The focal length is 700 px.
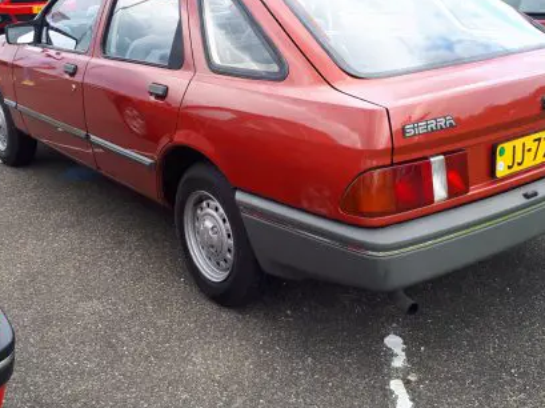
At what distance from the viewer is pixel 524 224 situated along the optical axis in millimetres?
2646

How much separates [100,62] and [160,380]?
70.1 inches

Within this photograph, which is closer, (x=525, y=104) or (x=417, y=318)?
(x=525, y=104)

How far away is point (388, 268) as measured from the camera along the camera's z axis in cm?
236

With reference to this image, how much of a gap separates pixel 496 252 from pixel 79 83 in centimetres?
247

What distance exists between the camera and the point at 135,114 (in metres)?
3.43

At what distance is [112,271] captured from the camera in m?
3.77

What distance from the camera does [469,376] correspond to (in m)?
2.73

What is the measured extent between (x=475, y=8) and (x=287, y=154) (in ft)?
4.67

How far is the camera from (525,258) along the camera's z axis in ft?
12.0

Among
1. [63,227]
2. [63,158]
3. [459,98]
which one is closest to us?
[459,98]

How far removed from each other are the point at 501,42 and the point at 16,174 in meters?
3.81

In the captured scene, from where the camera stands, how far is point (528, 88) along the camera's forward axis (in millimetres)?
2639

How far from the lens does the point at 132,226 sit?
433cm

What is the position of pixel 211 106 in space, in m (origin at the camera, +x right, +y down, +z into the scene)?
(-0.25, -0.41, 2.90)

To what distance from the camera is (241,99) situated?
9.06 ft

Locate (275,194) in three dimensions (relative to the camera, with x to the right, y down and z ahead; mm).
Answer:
(11, -38, 2637)

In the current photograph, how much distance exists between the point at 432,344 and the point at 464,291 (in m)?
0.50

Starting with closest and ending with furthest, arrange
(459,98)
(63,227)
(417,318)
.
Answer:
(459,98), (417,318), (63,227)

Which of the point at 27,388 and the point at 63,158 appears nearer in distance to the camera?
the point at 27,388

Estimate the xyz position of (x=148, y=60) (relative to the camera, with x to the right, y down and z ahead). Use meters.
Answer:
(-0.60, -0.70, 3.41)

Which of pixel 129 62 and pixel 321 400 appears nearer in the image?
pixel 321 400

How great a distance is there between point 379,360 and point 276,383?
0.44 metres
